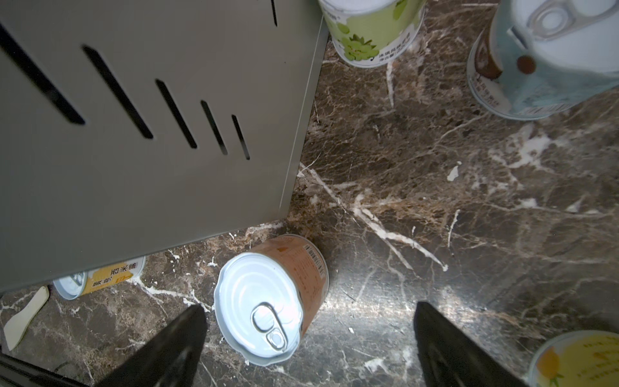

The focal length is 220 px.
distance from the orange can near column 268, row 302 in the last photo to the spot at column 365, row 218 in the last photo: 98 mm
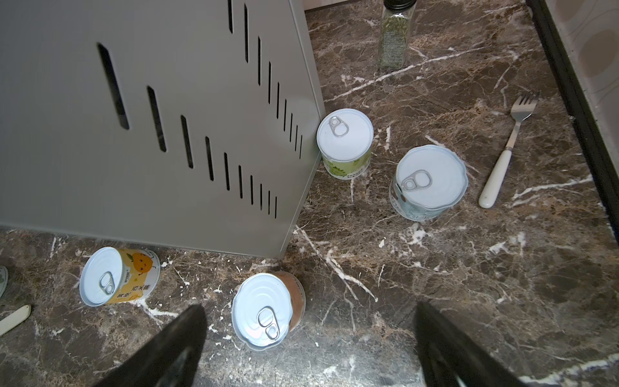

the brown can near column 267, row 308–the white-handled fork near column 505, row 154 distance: 353 mm
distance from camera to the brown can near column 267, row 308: 246 mm
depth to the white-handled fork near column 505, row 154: 287 mm
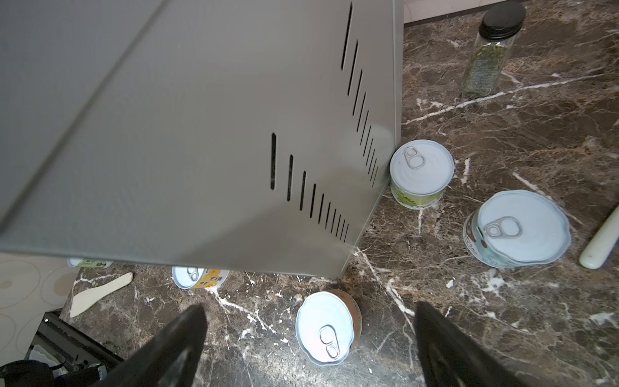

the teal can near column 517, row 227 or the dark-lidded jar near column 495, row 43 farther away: The dark-lidded jar
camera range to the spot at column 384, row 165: 291 mm
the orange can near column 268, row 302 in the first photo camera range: 152 mm
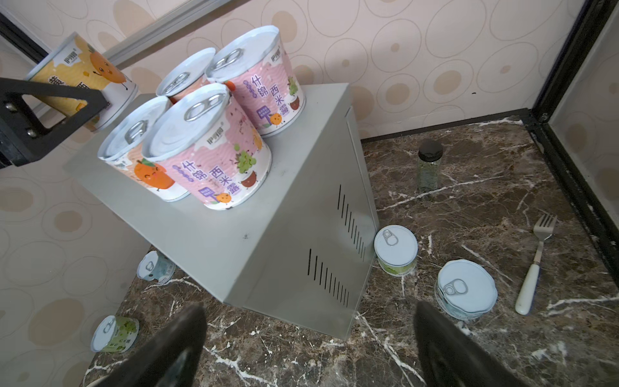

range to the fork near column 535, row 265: 354 mm
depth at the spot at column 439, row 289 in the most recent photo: 341 mm
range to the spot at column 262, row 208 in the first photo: 168 mm
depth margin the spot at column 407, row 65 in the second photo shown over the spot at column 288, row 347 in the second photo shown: 84 mm
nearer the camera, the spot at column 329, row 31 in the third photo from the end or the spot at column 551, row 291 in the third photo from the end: The spot at column 551, row 291 in the third photo from the end
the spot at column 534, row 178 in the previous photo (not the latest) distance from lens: 286 mm
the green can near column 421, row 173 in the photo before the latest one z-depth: 282 mm
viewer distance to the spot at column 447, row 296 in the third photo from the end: 263 mm
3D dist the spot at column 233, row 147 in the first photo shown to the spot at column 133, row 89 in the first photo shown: 54 mm
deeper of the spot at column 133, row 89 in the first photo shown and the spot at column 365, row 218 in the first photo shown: The spot at column 365, row 218 in the first photo shown
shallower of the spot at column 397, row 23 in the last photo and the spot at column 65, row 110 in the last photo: The spot at column 65, row 110 in the last photo
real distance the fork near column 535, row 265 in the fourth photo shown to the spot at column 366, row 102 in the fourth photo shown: 471 mm
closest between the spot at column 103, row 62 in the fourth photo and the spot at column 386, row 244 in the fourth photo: The spot at column 103, row 62 in the fourth photo
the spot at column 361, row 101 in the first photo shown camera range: 186 mm
